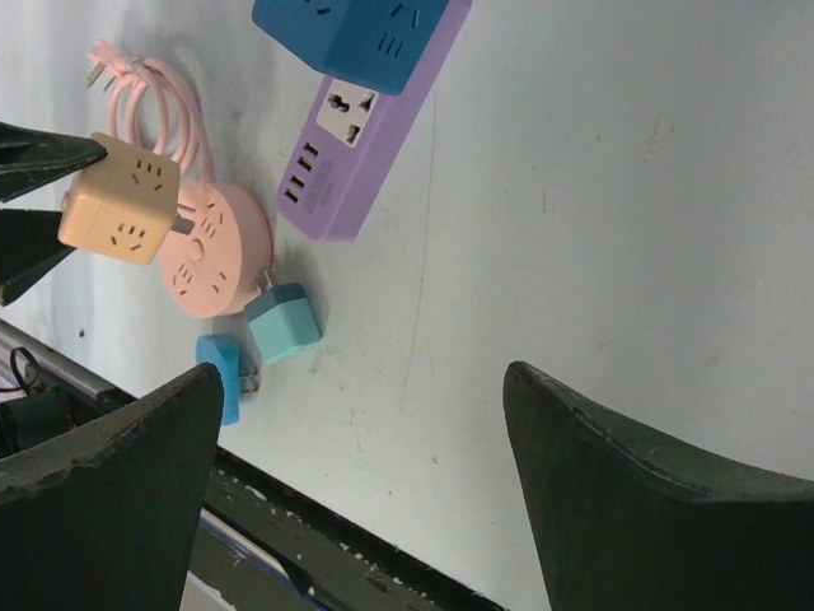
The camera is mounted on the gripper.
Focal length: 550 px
Q1. If the beige cube socket were nudged slightly to the right in the image, would the gap between it and the purple power strip in the photo shrink?
A. yes
B. no
A1. A.

Q2. If this photo were mirrored by mistake, on which side of the beige cube socket would the purple power strip appear, left or right?
A. right
B. left
A2. B.

